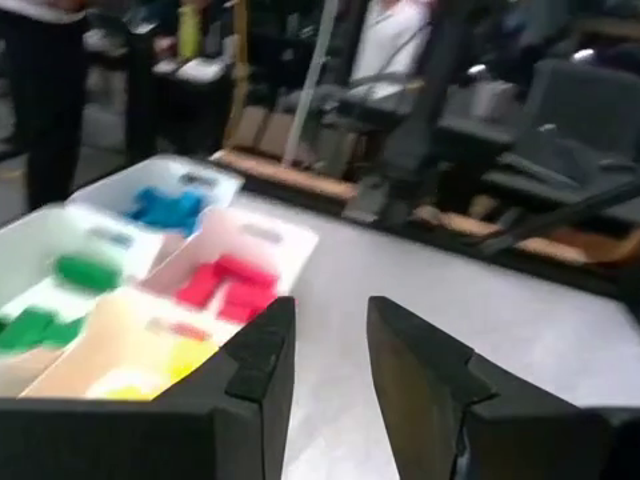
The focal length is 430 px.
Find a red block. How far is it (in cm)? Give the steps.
Pixel: (231, 266)
Opposite edges: (217, 261), (276, 280)
Apparent size = √((276 - 217)² + (280 - 261)²) = 62 px
Real size ≈ 7.5 cm
Depth = focal length · real size / apparent size = 430 · 7.5 / 62 = 52.0 cm
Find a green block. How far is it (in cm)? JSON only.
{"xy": [95, 275], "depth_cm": 45.9}
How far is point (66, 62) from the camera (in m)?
1.50
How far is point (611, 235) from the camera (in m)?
0.89
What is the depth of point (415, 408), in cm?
7.4
